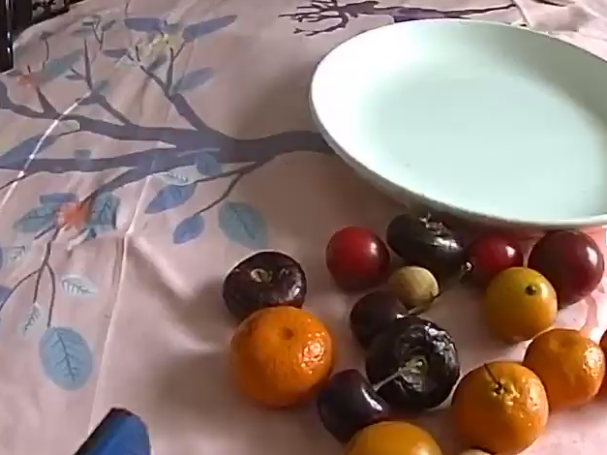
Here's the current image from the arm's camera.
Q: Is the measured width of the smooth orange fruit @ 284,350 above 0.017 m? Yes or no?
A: Yes.
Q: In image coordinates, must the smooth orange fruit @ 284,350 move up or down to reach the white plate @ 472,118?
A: up
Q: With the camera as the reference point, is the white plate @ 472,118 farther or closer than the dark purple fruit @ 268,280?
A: farther
